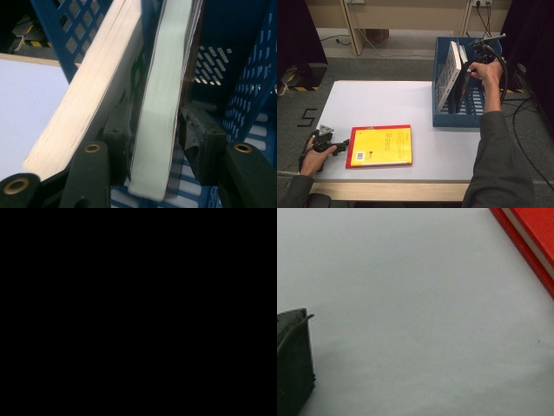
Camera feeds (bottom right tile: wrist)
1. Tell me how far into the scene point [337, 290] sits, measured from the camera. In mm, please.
~117 millimetres
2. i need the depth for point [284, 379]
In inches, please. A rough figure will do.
~3 inches
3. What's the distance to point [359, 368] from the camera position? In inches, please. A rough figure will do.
~4 inches
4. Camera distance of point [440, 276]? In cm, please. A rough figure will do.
~12 centimetres
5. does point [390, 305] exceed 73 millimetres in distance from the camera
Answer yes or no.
Yes
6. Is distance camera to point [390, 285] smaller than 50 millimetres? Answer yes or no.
No
